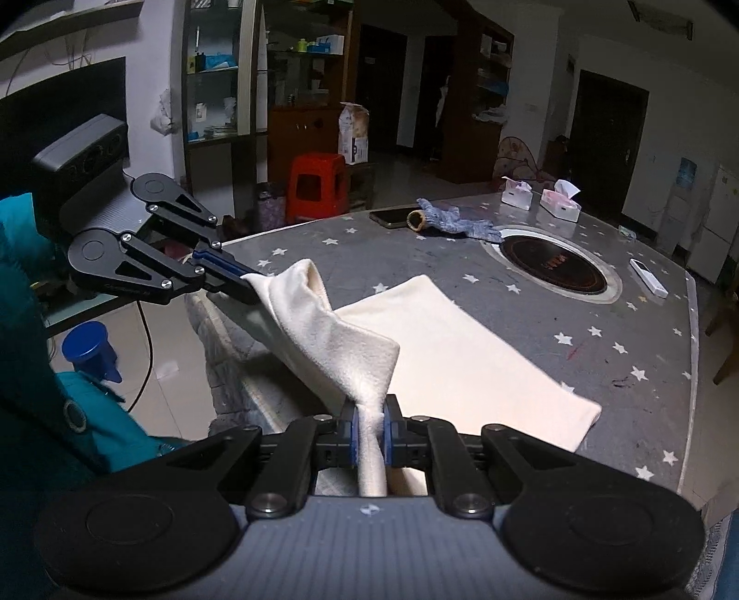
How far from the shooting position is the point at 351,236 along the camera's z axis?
22.57 inches

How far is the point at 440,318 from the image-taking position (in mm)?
394

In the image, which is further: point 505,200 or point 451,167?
point 451,167

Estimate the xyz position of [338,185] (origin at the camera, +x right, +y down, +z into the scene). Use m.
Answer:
(-0.200, -0.878, 2.124)

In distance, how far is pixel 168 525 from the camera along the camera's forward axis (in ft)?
0.139

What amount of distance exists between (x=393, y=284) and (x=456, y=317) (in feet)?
0.339

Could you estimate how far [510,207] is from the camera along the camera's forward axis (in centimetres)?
86.6

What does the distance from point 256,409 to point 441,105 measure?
439.4cm

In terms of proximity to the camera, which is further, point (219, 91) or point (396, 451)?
point (219, 91)

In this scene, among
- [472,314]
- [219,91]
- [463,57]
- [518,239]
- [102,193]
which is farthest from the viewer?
[463,57]

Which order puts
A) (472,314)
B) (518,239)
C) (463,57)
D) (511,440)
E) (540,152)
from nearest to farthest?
(511,440) → (472,314) → (518,239) → (463,57) → (540,152)

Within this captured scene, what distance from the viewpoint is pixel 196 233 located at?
0.761ft

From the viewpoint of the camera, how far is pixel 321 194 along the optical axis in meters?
2.056

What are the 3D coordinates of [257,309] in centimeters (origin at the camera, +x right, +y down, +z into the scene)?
(-8.1, -0.7, 23.7)

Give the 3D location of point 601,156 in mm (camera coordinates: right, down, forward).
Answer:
(3183, -2234, 3515)

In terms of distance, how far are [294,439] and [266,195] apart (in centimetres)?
201.6

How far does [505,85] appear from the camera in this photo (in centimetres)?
331.7

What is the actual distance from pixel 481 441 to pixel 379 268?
1.373ft

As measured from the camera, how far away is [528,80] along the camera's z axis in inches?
123.37

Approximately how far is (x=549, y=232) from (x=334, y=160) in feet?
5.298

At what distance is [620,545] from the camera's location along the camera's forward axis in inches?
1.31

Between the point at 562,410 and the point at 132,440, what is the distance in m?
0.379

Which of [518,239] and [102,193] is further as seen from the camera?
[518,239]
